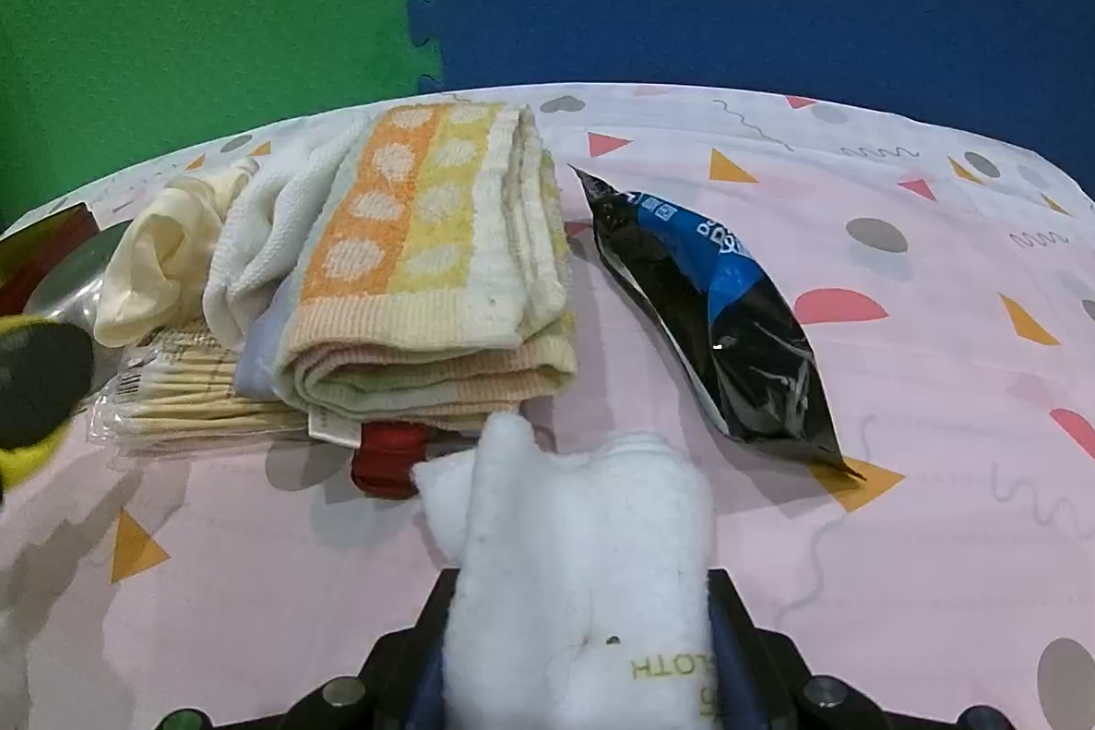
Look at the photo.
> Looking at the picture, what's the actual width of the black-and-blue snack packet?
The black-and-blue snack packet is approximately 3.6 centimeters in width.
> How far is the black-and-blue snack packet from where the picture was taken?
In camera coordinates, the black-and-blue snack packet has a depth of 14.2 centimeters.
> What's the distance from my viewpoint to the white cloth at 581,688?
The depth of the white cloth at 581,688 is 9.1 centimeters.
